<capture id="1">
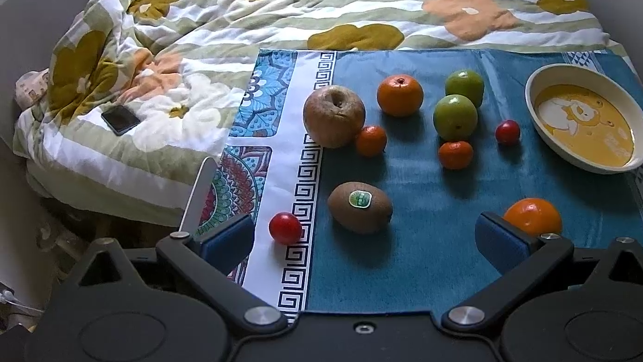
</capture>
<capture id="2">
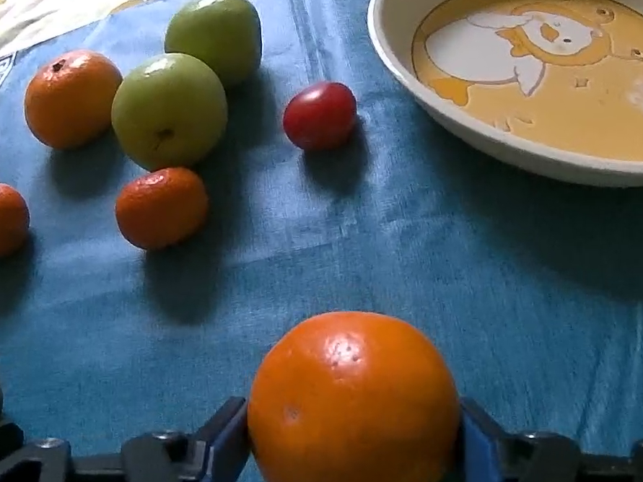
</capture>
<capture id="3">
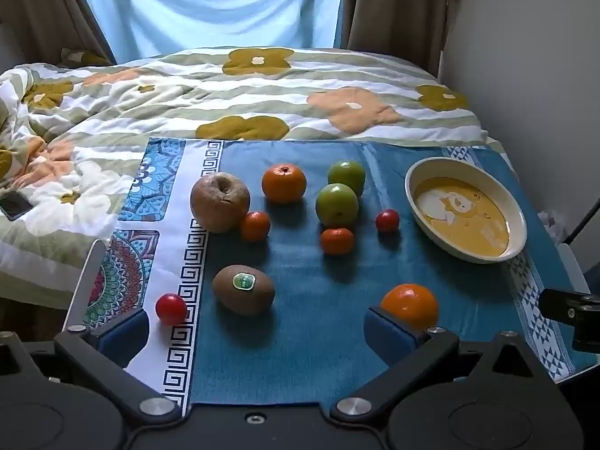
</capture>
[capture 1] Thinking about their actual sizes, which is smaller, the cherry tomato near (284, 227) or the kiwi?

the cherry tomato

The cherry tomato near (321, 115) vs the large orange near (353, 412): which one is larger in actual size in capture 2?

the large orange

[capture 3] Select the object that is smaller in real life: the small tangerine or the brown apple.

the small tangerine

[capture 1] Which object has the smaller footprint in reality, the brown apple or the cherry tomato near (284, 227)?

the cherry tomato

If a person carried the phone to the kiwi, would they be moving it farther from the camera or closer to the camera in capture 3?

closer

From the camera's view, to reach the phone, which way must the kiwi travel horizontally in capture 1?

left

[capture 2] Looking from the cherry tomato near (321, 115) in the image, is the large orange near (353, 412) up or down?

down

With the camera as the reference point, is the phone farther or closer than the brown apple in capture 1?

farther

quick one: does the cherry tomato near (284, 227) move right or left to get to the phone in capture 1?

left

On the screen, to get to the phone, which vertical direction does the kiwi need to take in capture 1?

up

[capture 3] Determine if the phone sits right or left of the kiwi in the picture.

left

